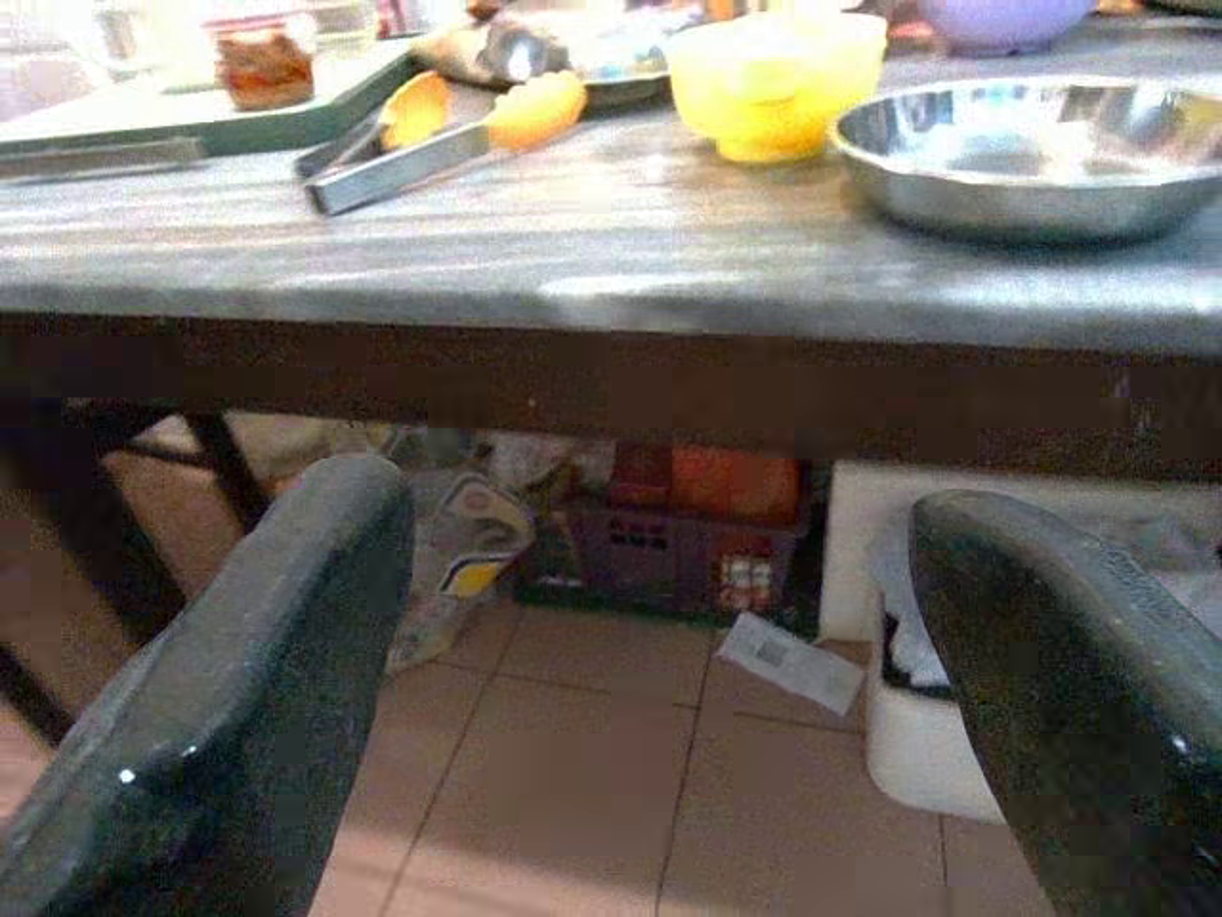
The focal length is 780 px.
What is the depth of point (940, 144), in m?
0.363
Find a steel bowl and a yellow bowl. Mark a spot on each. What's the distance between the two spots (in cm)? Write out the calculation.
Steel bowl: pixel (965, 134), depth ≈ 36.0 cm
Yellow bowl: pixel (760, 85), depth ≈ 35.9 cm
Difference in the image plane ≈ 9.8 cm
Depth difference = 36.0 - 35.9 = 0.1 cm
Distance = sqrt(difference in the image plane^2 + depth difference^2) = sqrt(9.8^2 + 0.1^2) = 9.8 cm
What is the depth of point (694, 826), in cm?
88.1
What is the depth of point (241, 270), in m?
0.352
